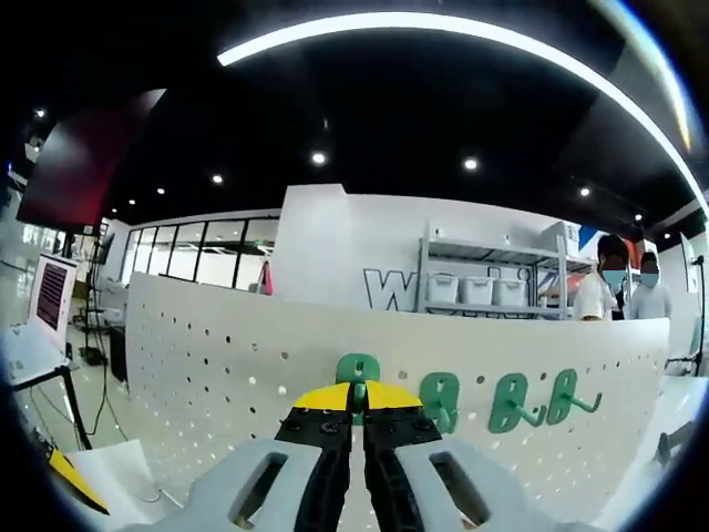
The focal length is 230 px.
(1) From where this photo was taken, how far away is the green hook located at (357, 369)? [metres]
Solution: 0.128 metres
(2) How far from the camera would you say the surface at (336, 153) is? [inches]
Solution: 98.1 inches
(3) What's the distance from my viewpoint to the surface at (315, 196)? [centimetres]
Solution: 271.6 centimetres
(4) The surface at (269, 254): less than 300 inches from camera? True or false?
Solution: True
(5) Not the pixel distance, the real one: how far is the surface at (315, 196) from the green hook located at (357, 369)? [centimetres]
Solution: 282.4 centimetres
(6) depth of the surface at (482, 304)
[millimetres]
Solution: 1833 millimetres
